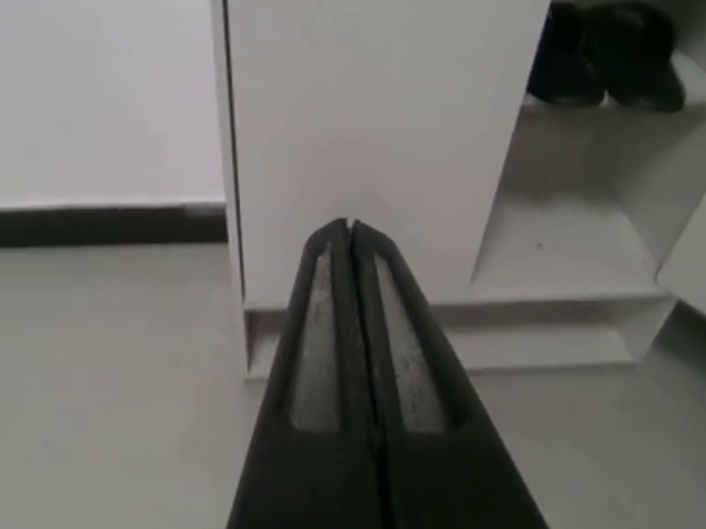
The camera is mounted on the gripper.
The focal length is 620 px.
Between the surface at (84,276) and the surface at (86,470), the more distant from the lens is the surface at (84,276).
The segment joining the surface at (568,80) and the surface at (107,18) has a length of 57.5cm.
The camera depth at the surface at (107,18) is 79.1cm.
distance from the surface at (86,470) to the surface at (77,518) is roughly 6.0cm
Looking through the camera, the surface at (568,80) is about 69.2cm away.
The estimated depth of the surface at (162,444) from the camera is 79.7cm.
The surface at (65,156) is more remote from the camera than the surface at (77,518) by 19.6cm.
The distance separating the surface at (84,276) and the surface at (65,156) is roughly 19.4cm.
